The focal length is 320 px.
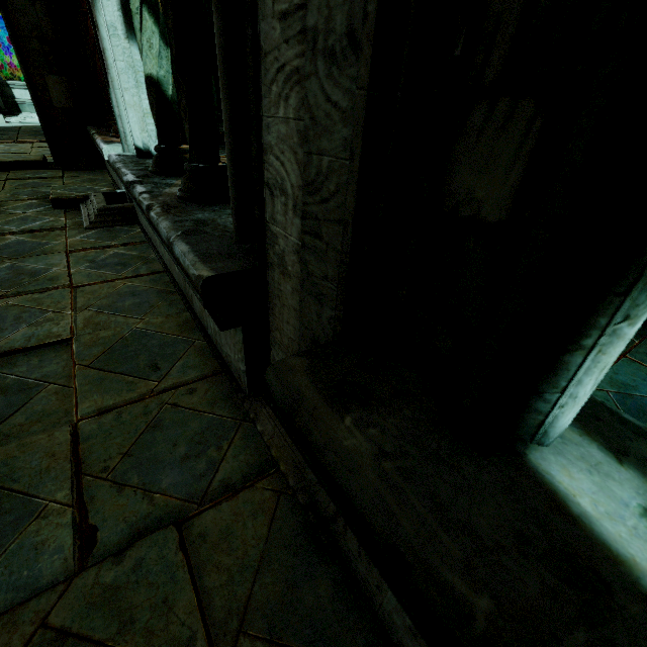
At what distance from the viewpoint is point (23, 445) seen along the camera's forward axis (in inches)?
56.2

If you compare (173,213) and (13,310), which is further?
(13,310)

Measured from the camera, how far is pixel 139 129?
331 cm

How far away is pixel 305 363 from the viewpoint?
0.84 metres

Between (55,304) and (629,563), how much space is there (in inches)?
124

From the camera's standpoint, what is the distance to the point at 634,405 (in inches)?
73.6

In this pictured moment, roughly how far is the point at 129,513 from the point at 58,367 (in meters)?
1.15

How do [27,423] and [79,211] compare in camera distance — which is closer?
[27,423]

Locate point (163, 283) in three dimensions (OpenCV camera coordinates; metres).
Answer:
(-1.39, -0.35, 2.80)

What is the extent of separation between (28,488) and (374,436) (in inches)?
57.7

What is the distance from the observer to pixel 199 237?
1572 mm

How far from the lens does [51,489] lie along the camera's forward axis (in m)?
1.28

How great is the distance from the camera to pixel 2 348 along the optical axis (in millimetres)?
1967

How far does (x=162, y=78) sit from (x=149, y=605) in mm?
3189

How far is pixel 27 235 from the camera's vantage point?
3.50 metres

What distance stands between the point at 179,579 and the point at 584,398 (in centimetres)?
124

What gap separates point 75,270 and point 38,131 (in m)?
13.1

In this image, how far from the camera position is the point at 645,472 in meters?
0.63

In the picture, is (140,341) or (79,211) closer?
(140,341)

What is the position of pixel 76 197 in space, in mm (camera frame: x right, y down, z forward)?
(-3328, -1695, 4355)

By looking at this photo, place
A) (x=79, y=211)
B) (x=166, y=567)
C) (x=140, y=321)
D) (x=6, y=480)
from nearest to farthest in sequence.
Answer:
(x=166, y=567), (x=6, y=480), (x=140, y=321), (x=79, y=211)

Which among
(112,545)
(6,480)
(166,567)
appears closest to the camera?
(166,567)

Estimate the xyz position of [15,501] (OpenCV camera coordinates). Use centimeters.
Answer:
(-117, 68, 123)
